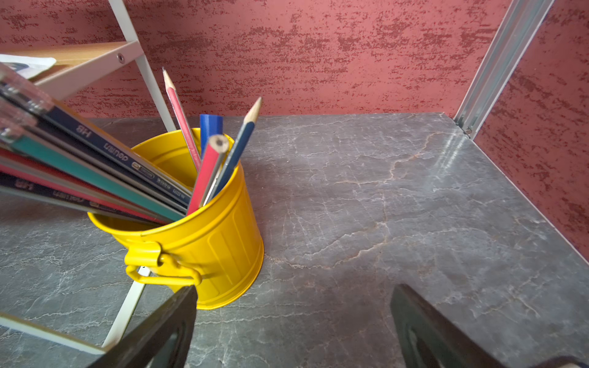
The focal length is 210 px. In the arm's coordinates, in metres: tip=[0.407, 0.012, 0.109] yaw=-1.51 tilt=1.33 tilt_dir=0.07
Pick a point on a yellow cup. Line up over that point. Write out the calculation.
Yellow cup: at (205, 251)
Where the gripper would land: (300, 354)
Offset right in the image ≈ -0.055 m
Offset up in the image ≈ 0.032 m
Image right, in the arm's axes = (cos(yaw), sin(yaw)) = (cos(-1.51), sin(-1.51)) = (0.061, -0.998)
Image up, in the arm's axes = (-sin(yaw), cos(yaw)) = (0.998, 0.061)
Move = offset right × image right + offset up × image up = -0.055 × (0.061, -0.998) + 0.032 × (0.998, 0.061) = (0.029, 0.057) m
New position = tip + move = (0.407, 0.012) + (0.029, 0.057) = (0.436, 0.069) m
Length of the move = √(0.029² + 0.057²) = 0.064 m
Already lined up (within 0.02 m)? 0.064 ≥ 0.02, so no
